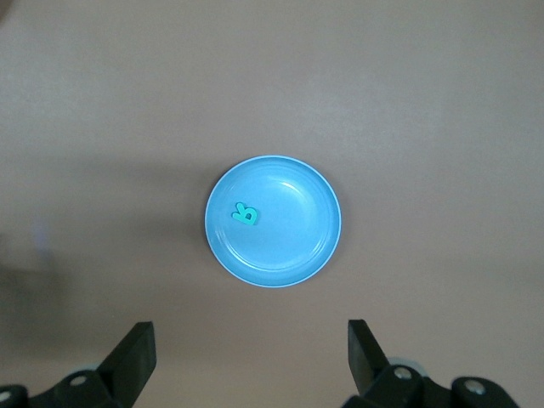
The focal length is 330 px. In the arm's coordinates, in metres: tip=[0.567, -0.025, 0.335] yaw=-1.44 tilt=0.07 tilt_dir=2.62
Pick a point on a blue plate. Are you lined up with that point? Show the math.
Blue plate: at (273, 221)
Where the gripper would land: (273, 208)
Error right in the picture ~ 0.000 m
Error up in the picture ~ -0.020 m
Picture right, in the arm's axes = (cos(yaw), sin(yaw)) = (cos(-1.44), sin(-1.44)) = (0.130, -0.991)
Picture up, in the arm's axes = (-sin(yaw), cos(yaw)) = (0.991, 0.130)
Move = error right * picture right + error up * picture up = 0.000 * (0.130, -0.991) + (-0.020) * (0.991, 0.130) = (-0.020, -0.003) m
Target = tip + move = (0.567, -0.025) + (-0.020, -0.003) = (0.547, -0.028) m
Length of the move = sqrt((-0.020)**2 + (-0.003)**2) = 0.02022 m
Lined up (within 0.02 m)? 0.02022 >= 0.02, so no
